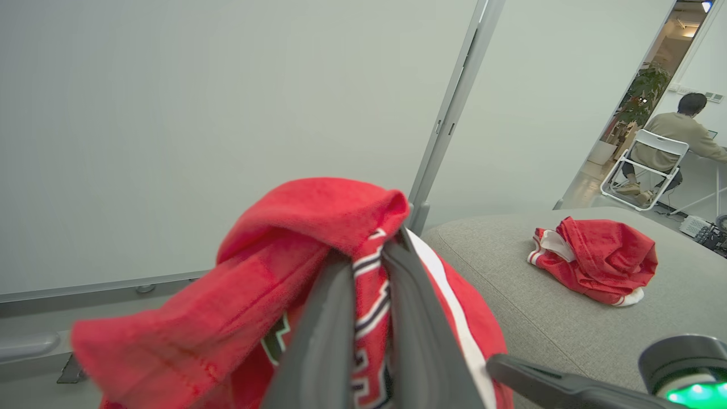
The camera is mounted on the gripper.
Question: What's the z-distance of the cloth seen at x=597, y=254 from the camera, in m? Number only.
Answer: 0.39

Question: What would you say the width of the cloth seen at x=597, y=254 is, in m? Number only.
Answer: 0.12

